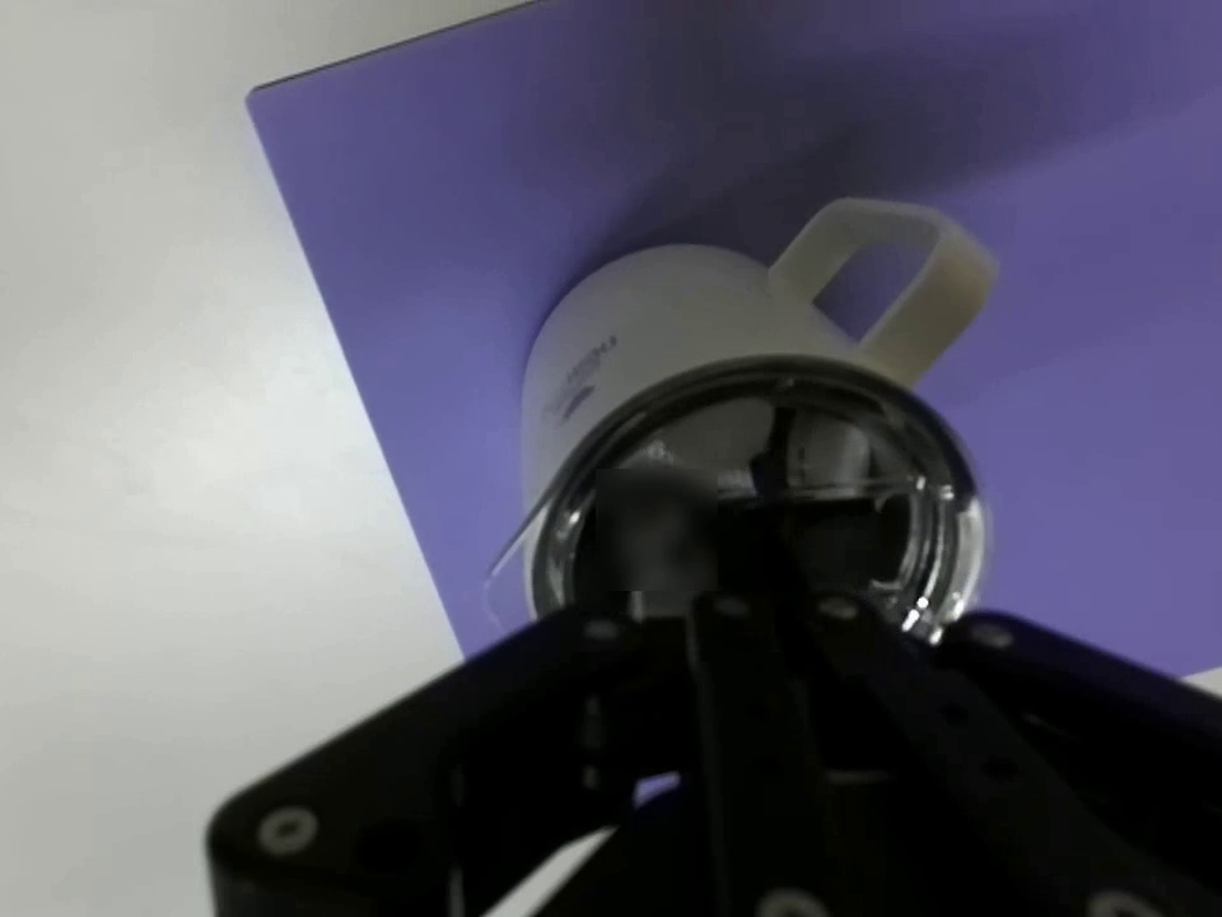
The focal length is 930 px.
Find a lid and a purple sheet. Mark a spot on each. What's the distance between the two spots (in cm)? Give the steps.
Lid: pixel (817, 450), depth ≈ 18.2 cm
Purple sheet: pixel (1139, 135), depth ≈ 24.8 cm
Difference across the image ≈ 13.3 cm
Depth difference = 24.8 - 18.2 = 6.6 cm
Distance = √(difference across the image² + depth difference²) = √(13.3² + 6.6²) = 14.8 cm
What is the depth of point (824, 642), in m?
0.119
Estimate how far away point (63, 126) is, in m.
0.224
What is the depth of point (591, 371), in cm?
19.9
